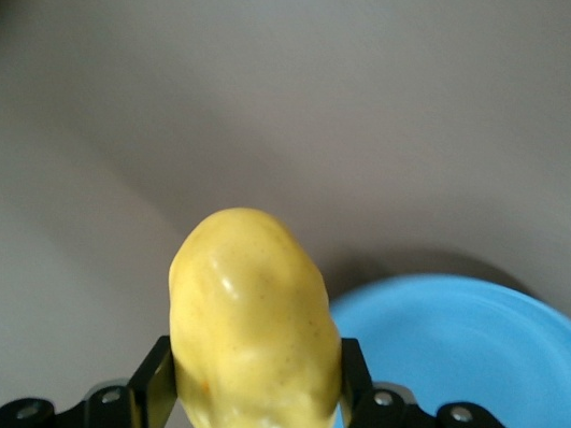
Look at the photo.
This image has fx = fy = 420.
### Can you see a light-blue plate? Write 1 for yes and 0 for no.
1

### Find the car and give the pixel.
I don't see the car anywhere in the frame.

